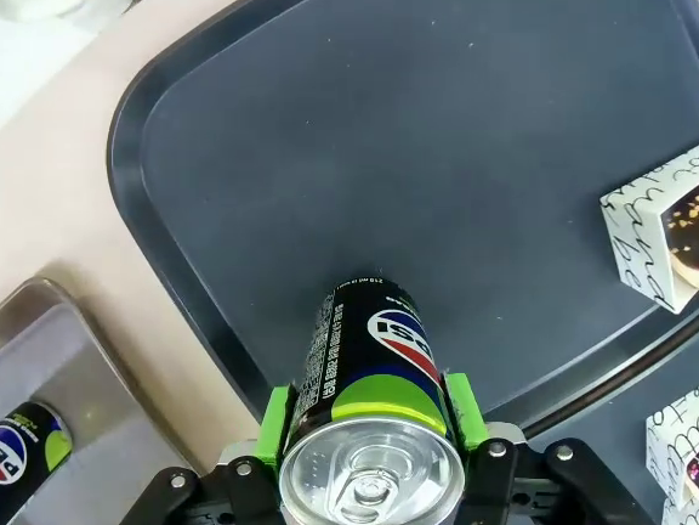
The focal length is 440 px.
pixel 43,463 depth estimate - 8.3 in
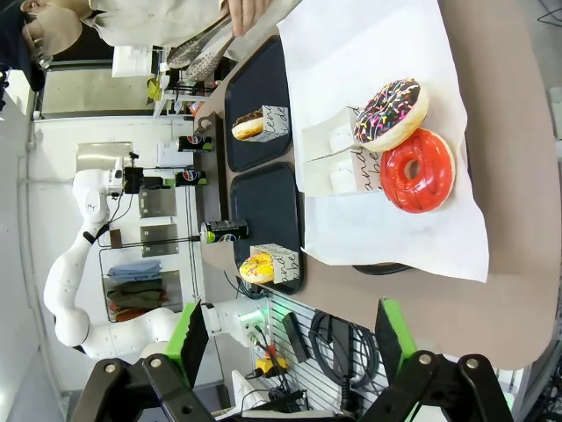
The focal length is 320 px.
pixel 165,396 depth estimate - 3.0 in
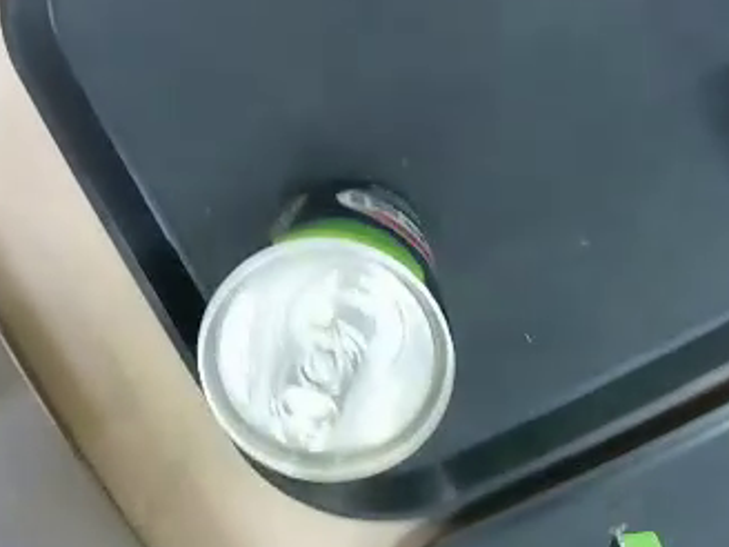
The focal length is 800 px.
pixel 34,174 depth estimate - 10.7 in
